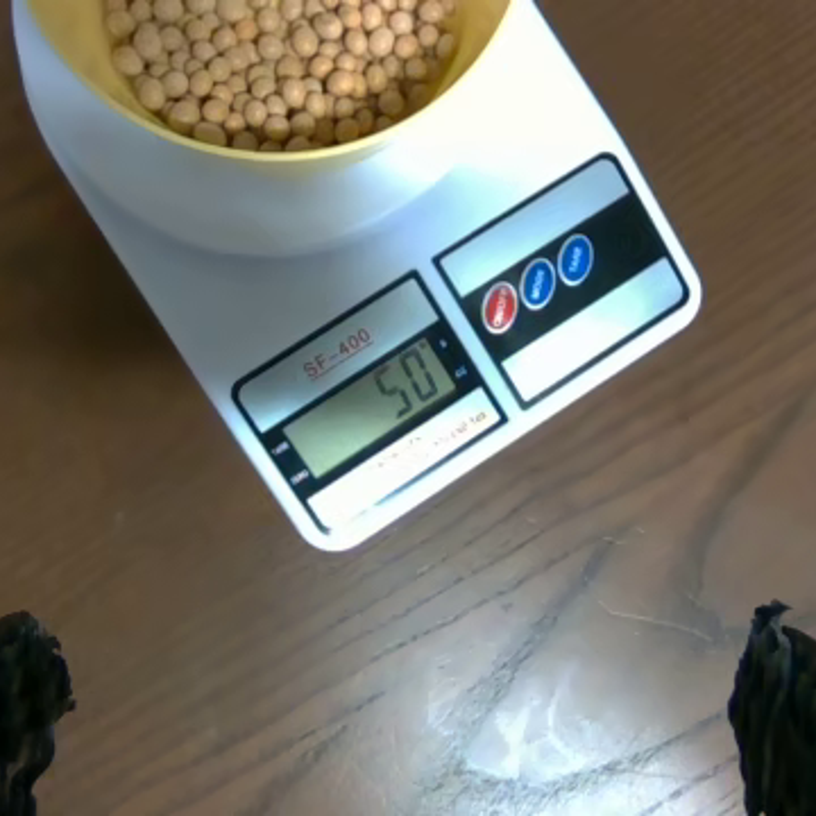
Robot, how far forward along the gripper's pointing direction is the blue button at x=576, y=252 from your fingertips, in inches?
6.2 in
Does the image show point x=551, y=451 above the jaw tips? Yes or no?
Yes
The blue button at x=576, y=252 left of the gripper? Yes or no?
No
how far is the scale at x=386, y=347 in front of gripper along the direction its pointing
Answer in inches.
5.4 in
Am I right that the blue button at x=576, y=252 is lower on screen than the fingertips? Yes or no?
No
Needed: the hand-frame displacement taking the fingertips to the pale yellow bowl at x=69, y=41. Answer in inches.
2.9 in to the left, 2.9 in up, 4.4 in forward
